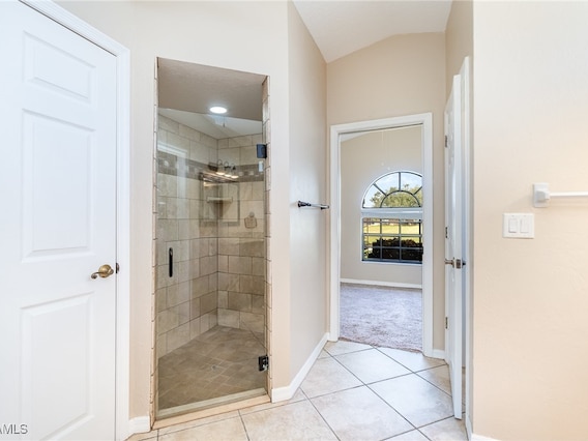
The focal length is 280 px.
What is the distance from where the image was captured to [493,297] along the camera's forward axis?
1489mm

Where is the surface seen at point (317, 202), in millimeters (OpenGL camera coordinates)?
(209, 164, -2573)

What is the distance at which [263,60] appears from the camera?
1875 millimetres

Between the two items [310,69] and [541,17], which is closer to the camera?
[541,17]

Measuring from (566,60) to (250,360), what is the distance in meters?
2.82

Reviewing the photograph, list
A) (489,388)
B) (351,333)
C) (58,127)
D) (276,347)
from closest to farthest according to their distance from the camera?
1. (58,127)
2. (489,388)
3. (276,347)
4. (351,333)

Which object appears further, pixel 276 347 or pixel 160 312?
pixel 160 312

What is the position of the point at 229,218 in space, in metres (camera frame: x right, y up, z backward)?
(-0.71, 0.02, -3.08)

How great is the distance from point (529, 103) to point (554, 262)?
80 cm

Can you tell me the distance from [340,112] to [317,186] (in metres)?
0.84

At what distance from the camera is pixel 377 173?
5557mm

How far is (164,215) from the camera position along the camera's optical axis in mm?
2405

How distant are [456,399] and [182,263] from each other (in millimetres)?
2384

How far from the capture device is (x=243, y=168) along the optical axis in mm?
2964

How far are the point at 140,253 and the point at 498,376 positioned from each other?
2033 mm

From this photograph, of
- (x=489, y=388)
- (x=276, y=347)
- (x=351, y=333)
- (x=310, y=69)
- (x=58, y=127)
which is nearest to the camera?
(x=58, y=127)

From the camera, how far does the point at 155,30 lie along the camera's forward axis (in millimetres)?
1637

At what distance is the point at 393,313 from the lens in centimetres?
381

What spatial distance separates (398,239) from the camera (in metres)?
5.55

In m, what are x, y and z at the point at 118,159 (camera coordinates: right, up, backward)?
(-0.96, 0.33, -1.52)

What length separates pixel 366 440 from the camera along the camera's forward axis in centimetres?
156

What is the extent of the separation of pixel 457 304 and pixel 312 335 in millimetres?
1199

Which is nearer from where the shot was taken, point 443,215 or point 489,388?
point 489,388
